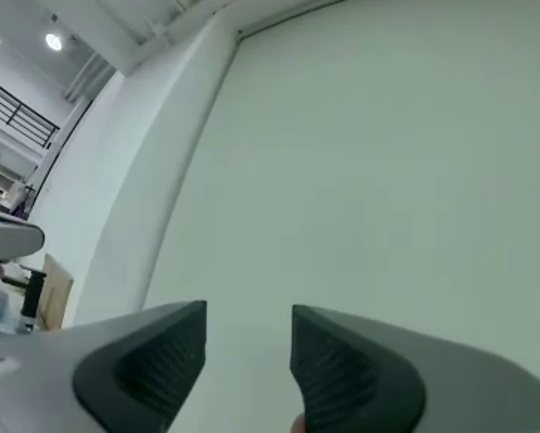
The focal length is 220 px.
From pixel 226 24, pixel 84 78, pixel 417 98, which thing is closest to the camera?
pixel 417 98

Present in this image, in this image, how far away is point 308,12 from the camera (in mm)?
932

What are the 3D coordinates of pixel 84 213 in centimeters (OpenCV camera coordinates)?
(-72.8, 0.2, 71.2)

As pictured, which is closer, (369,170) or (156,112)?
(369,170)

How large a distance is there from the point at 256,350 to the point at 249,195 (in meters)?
0.393

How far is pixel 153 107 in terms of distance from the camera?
2.515 ft

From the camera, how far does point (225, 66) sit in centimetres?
106.4

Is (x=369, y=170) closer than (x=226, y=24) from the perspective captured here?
Yes

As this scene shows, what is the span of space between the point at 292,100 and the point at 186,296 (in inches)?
27.86

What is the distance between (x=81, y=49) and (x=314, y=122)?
6483 mm

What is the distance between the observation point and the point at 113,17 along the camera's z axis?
118.4cm

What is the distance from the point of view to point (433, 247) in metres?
0.376

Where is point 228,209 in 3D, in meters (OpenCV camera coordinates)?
(-0.122, -0.021, 0.646)

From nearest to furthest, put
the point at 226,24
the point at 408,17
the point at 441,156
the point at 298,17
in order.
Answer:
the point at 441,156 < the point at 408,17 < the point at 298,17 < the point at 226,24

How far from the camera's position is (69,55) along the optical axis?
3419 mm

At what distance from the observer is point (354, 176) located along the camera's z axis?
50.4cm

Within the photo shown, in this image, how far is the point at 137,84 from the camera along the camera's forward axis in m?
1.198

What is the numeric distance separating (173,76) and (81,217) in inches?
28.36

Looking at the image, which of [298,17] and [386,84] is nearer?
[386,84]

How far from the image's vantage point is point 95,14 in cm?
106.3

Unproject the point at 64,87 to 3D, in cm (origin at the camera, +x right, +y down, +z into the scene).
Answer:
(-584.1, -362.3, 423.6)

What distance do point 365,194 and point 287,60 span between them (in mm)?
710

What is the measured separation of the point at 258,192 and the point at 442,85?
593 mm
